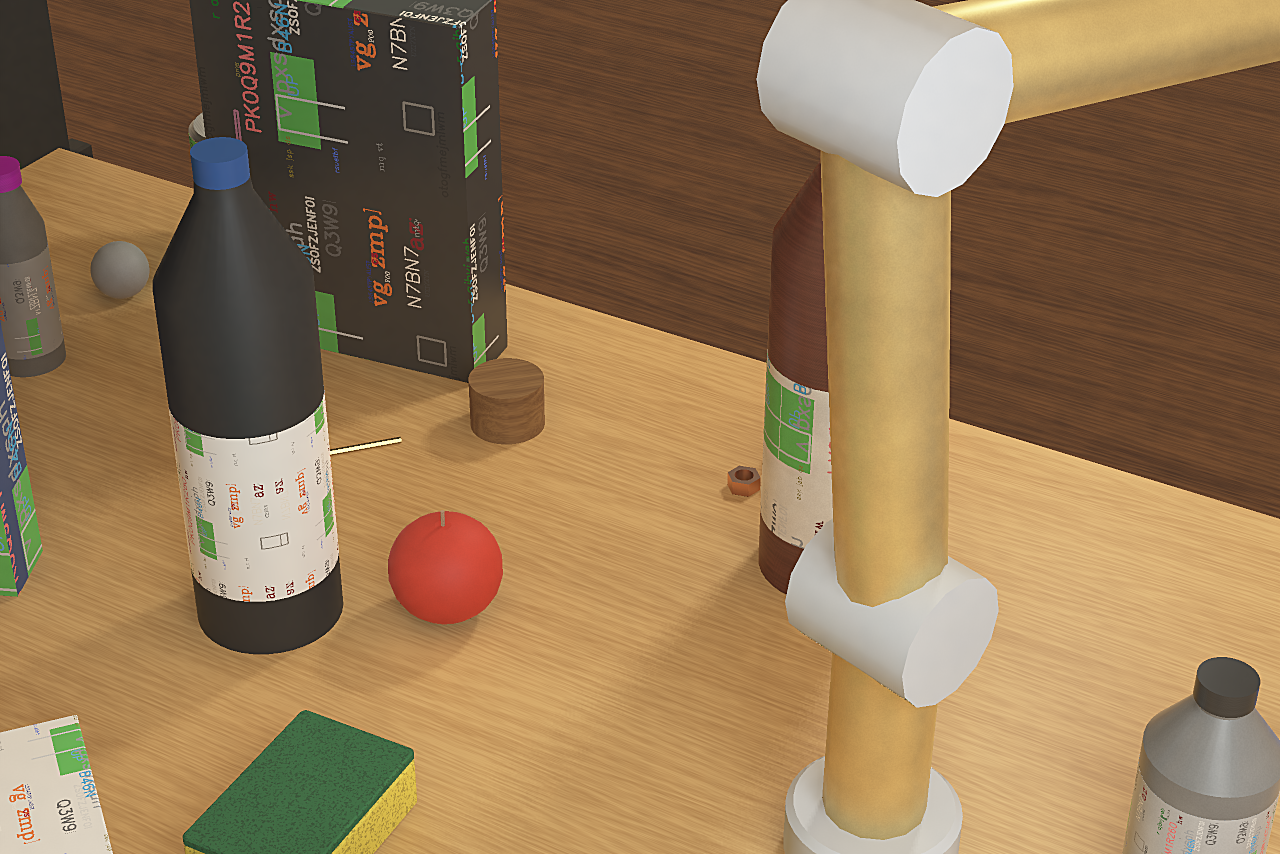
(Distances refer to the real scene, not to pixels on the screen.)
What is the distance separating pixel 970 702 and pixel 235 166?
514 millimetres

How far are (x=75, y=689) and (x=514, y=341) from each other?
45.1 centimetres

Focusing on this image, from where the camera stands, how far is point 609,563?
138.4 centimetres

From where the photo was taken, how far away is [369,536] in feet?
4.613

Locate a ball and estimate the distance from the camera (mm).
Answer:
[119,270], 1620 mm

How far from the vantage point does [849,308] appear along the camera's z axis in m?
0.947

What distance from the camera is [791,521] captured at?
1326 millimetres

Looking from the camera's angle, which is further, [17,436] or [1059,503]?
[1059,503]

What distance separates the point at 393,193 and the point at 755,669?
426mm

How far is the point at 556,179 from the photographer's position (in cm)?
372.7

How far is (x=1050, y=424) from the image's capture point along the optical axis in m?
3.121

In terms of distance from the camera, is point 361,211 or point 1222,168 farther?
point 1222,168

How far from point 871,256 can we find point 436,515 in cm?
47.0

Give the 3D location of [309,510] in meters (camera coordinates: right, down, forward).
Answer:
(-0.190, 0.048, 1.270)

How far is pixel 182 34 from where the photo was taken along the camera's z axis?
4.209 meters

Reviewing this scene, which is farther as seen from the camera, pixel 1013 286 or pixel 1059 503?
pixel 1013 286

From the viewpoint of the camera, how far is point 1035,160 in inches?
149.33

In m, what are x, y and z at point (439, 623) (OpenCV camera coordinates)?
(-0.120, 0.118, 1.320)
